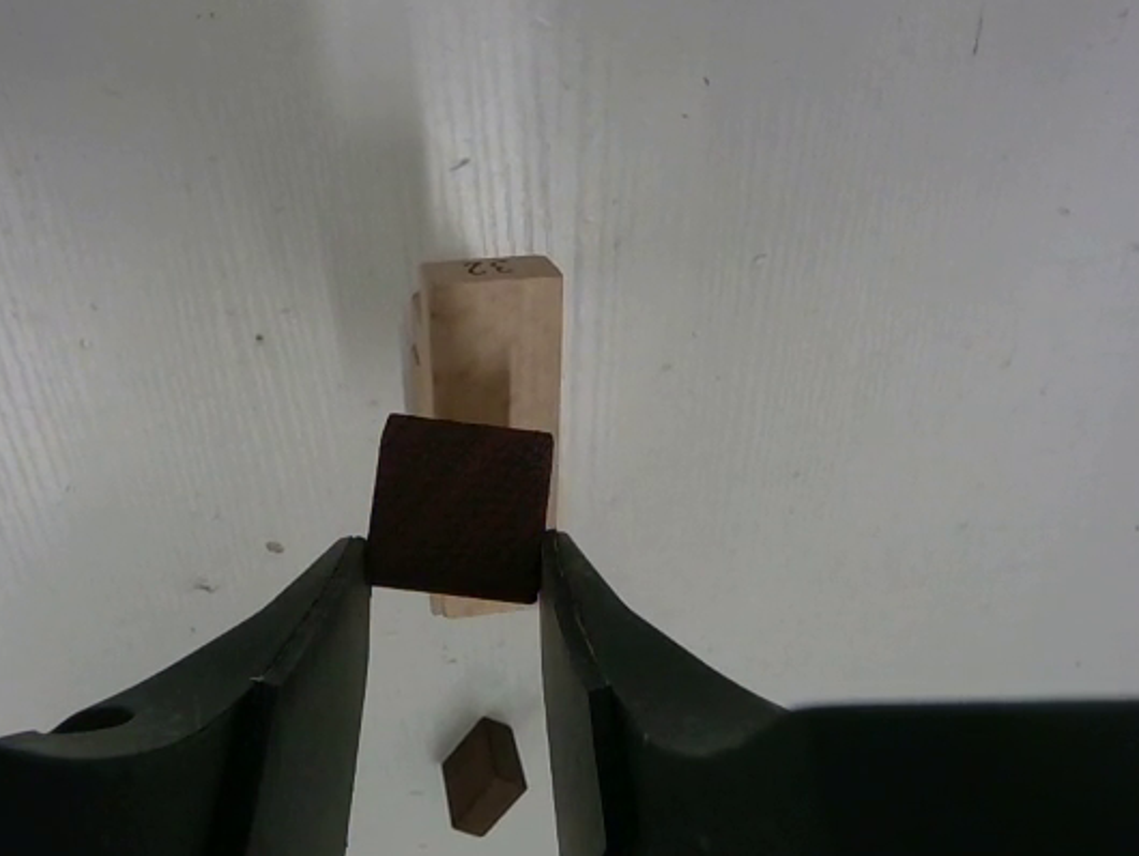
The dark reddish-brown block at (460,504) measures 0.029 meters across.
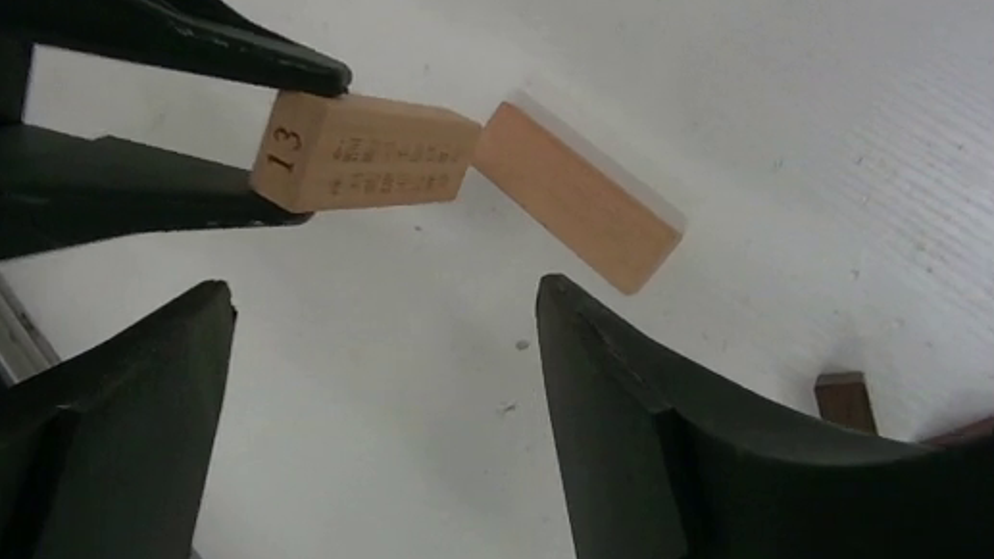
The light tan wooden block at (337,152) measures 0.026 meters across.
